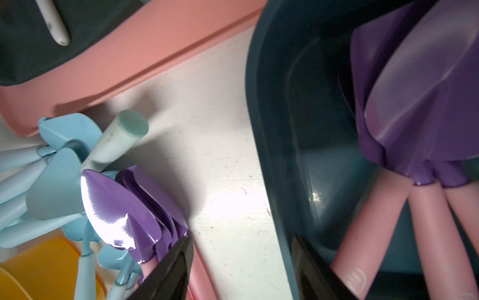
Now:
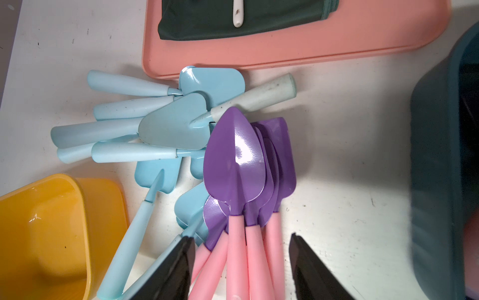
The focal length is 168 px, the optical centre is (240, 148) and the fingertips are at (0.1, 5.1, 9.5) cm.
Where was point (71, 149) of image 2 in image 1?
out of view
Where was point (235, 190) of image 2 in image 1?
[136, 240]
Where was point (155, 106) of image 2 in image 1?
[33, 176]
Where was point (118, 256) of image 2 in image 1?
out of view
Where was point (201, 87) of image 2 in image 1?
[66, 138]
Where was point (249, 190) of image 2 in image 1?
[150, 233]
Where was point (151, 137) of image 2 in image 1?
[44, 211]
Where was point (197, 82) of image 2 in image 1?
[58, 135]
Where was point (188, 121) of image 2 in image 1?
[74, 177]
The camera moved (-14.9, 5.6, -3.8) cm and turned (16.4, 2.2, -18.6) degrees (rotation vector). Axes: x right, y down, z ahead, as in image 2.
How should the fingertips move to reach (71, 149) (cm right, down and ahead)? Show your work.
In image 1: out of view, so can't triangulate
Depth ≈ 21.2 cm
Right of the camera = (x - centre x) · depth / focal length = (71 - 240) · 21.2 / 168 = -21.3 cm
Down from the camera = (y - centre y) · depth / focal length = (149 - 148) · 21.2 / 168 = 0.1 cm
Offset = (right, down, depth) - fingertips = (-21.3, 0.1, 21.2) - (0.1, 5.1, 9.5) = (-21.4, -5.0, 11.7) cm
Would the fingertips close on that exact spot? no
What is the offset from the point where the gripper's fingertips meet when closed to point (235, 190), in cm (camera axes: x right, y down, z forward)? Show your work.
In image 1: (136, 240)
Lens distortion: small
Corrected for the turn = (136, 240) rotated by (-16.4, -2.2, 18.6) degrees = (66, 266)
Parallax in x = 66 - 235 = -169 px
Pixels from centre = 66 - 240 = -174 px
Depth = (focal length · move right - pixels from centre · move ahead) / parallax = (168 · (-14.9) - (-174) · (-3.8)) / (-169) = (-2503.2 - 661.2) / (-169) = -3164.4 / (-169) = 18.7 cm
Right of the camera ≈ -0.6 cm
Down from the camera ≈ 4.3 cm
Offset = (right, down, depth) - fingertips = (-0.6, 4.3, 18.7) - (0.1, 5.1, 9.5) = (-0.7, -0.8, 9.2) cm
Would the fingertips close on that exact spot? no
